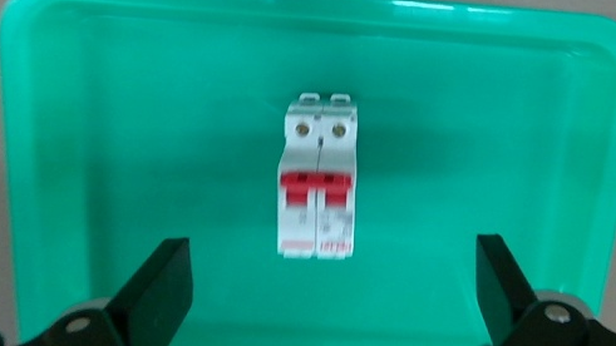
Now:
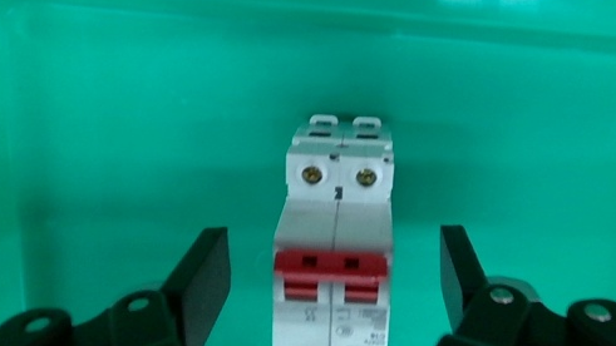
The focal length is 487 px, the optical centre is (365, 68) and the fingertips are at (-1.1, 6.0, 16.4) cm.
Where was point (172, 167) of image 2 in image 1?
[198, 133]
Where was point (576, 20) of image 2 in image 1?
[482, 24]
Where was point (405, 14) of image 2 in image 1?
[367, 21]
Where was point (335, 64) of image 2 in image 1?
[317, 57]
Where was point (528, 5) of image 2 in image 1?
[454, 15]
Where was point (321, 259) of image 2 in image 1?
[309, 176]
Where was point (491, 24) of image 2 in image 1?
[428, 28]
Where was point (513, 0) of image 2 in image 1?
[443, 12]
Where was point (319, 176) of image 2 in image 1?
[307, 130]
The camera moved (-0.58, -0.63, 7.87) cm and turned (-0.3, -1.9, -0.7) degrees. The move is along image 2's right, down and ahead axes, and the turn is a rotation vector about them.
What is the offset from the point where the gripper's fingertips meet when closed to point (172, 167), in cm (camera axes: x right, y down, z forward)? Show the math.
In image 1: (198, 133)
Lens distortion: small
Corrected for the turn = (198, 133) rotated by (0.3, 1.9, 0.7) degrees = (215, 128)
Shift in x = 215 - 172 = 43 px
Pixels from centre = 215 - 365 = -150 px
Depth = (focal length × move right - pixels from centre × move ahead) / shift = (487 × (-0.58) - (-150) × 7.87) / 43 = (-282.46 - (-1180.5)) / 43 = 898.04 / 43 = 20.9 cm
Right of the camera = (x - centre x) × depth / focal length = (172 - 365) × 20.9 / 487 = -8.3 cm
Down from the camera = (y - centre y) × depth / focal length = (167 - 68) × 20.9 / 487 = 4.2 cm
From the fingertips = (right, down, depth) - fingertips = (-8.3, 4.2, 20.9) - (-1.1, 6.0, 16.4) = (-7.2, -1.8, 4.5) cm
Is that point where the fingertips would close? no
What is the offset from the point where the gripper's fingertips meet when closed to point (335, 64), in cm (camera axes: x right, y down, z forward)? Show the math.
In image 1: (317, 57)
Lens distortion: small
Corrected for the turn = (317, 57) rotated by (0.3, 1.9, 0.7) degrees = (333, 54)
Shift in y = 54 - 64 = -10 px
Pixels from centre = 54 - 68 = -14 px
Depth = (focal length × move down - pixels from centre × move ahead) / shift = (487 × (-0.63) - (-14) × 7.87) / (-10) = (-306.81 - (-110.18)) / (-10) = -196.63 / (-10) = 19.7 cm
Right of the camera = (x - centre x) × depth / focal length = (335 - 365) × 19.7 / 487 = -1.2 cm
Down from the camera = (y - centre y) × depth / focal length = (64 - 68) × 19.7 / 487 = -0.2 cm
From the fingertips = (right, down, depth) - fingertips = (-1.2, -0.2, 19.7) - (-1.1, 6.0, 16.4) = (-0.1, -6.2, 3.3) cm
Is that point where the fingertips would close? no
